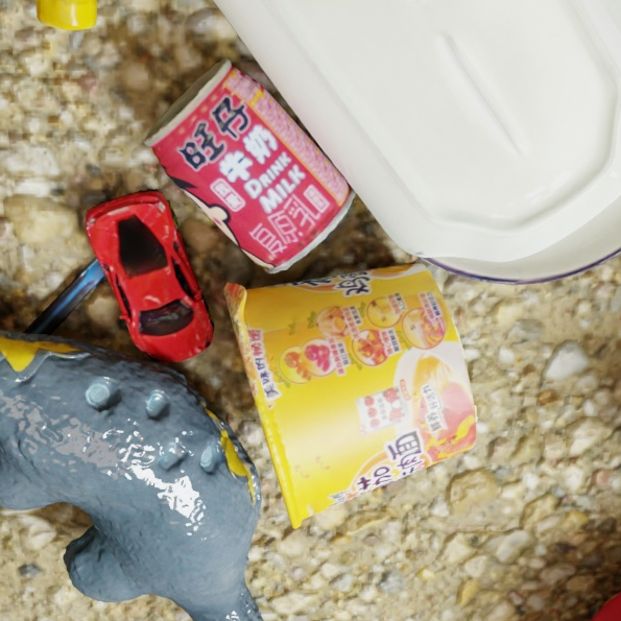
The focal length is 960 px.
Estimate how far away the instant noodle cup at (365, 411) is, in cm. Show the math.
Edge pixels: (227, 285), (299, 527)
Actual size ≈ 13.9 cm
Apparent size = √((299 − 227)² + (527 − 285)²) = 252 px
Distance from the camera = focal length × actual size ÷ apparent size = 960 × 13.9 ÷ 252 = 53.0 cm
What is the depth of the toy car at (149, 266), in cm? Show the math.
Edge pixels: (119, 197), (180, 361)
Actual size ≈ 9.8 cm
Apparent size = √((180 − 119)² + (361 − 197)²) = 175 px
Distance from the camera = focal length × actual size ÷ apparent size = 960 × 9.8 ÷ 175 = 53.8 cm
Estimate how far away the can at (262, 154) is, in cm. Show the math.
Edge pixels: (182, 95), (323, 240)
Actual size ≈ 10.5 cm
Apparent size = √((323 − 182)² + (240 − 95)²) = 202 px
Distance from the camera = focal length × actual size ÷ apparent size = 960 × 10.5 ÷ 202 = 49.9 cm
